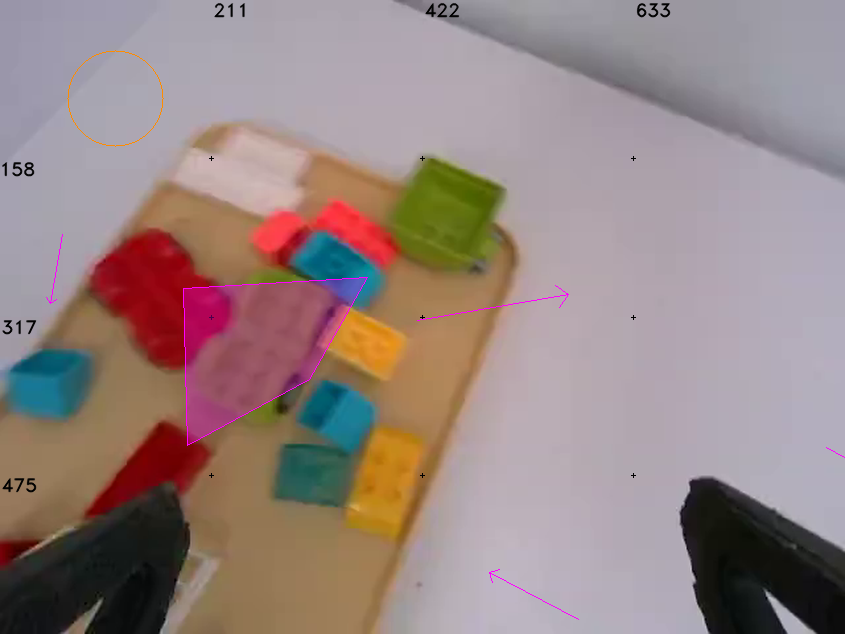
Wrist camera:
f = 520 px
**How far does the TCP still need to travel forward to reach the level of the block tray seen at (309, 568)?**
0.136 m forward.

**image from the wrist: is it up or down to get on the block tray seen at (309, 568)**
Down, in its own frame.

